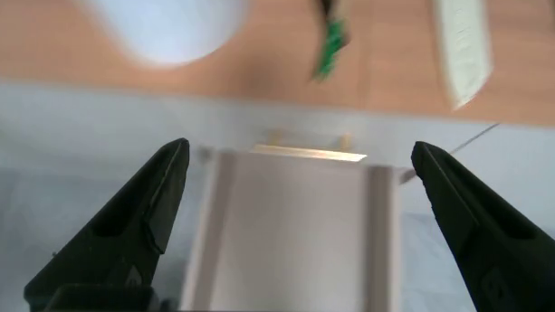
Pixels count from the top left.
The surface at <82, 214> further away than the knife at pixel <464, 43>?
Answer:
yes
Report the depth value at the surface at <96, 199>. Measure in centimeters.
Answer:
108.9
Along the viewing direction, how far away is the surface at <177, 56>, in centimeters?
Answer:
27.6
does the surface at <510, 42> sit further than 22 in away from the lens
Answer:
no
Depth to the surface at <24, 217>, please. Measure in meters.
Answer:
1.083
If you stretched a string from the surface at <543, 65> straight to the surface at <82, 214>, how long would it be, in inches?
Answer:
50.5
